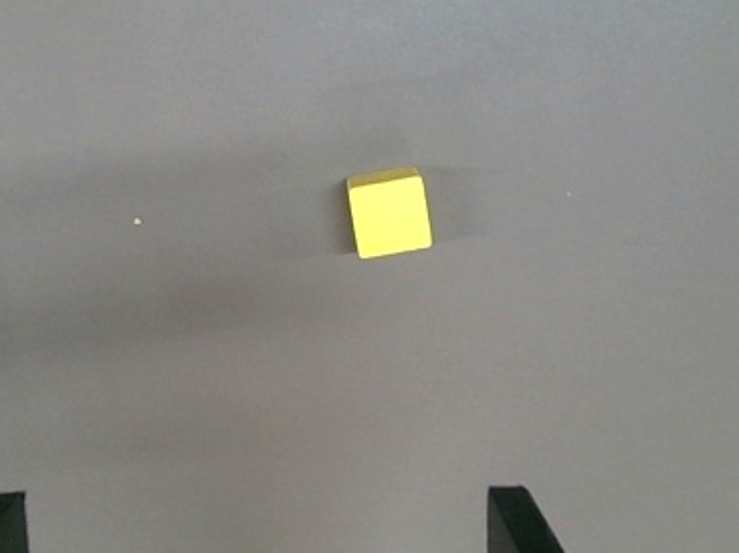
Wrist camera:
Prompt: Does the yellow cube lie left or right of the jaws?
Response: Right, I think.

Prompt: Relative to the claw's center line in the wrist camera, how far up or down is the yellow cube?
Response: Looks like 0.019 meters up.

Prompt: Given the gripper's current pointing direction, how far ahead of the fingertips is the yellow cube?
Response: The yellow cube: 0.381 meters.

